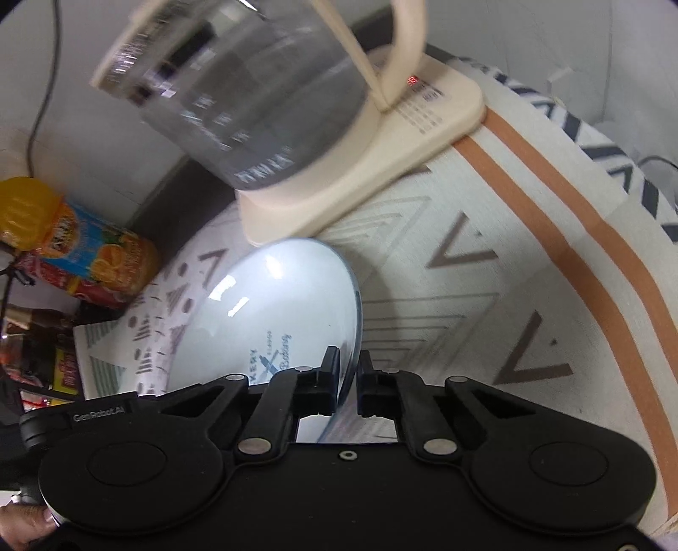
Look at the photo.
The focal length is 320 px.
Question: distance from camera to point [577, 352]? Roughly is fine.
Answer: 13 centimetres

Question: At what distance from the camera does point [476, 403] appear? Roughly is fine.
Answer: 7 centimetres

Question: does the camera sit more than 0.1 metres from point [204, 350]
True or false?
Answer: True

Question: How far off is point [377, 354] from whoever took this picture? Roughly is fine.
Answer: 18 centimetres

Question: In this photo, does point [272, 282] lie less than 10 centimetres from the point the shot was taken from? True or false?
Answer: False

